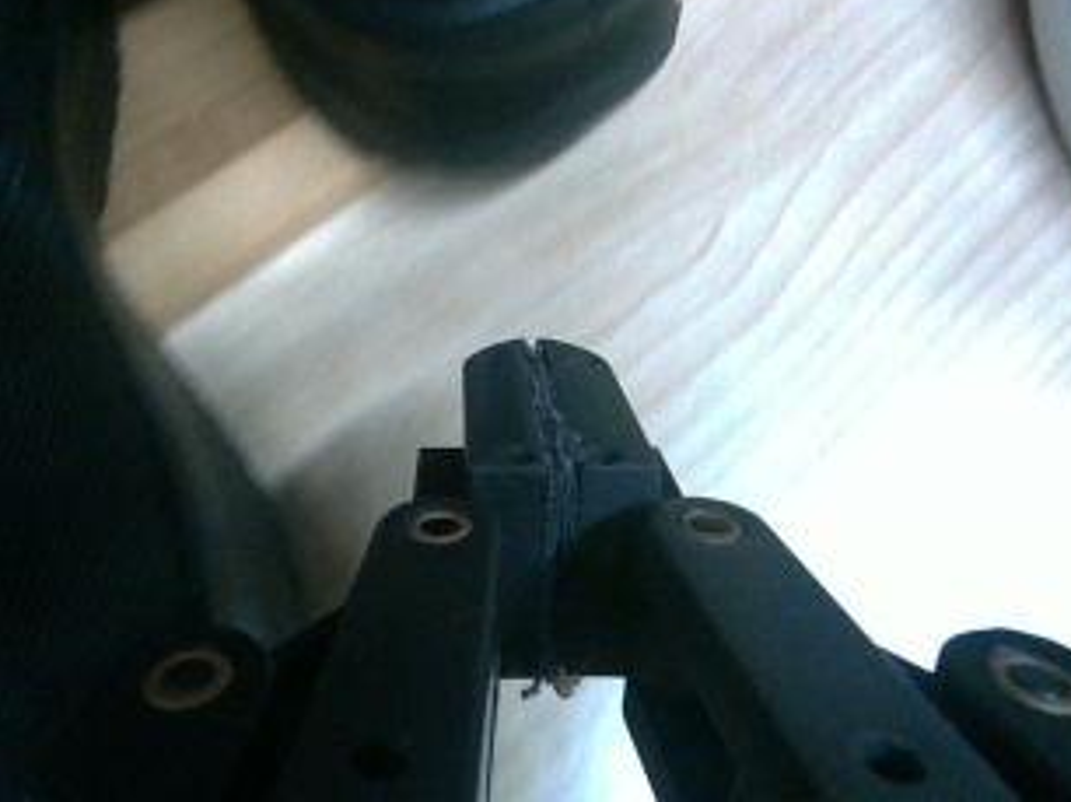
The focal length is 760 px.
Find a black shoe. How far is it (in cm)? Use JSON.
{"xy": [460, 57], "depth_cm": 13.6}
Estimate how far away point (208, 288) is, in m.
0.17
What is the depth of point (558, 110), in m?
0.15
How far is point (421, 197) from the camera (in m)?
0.18
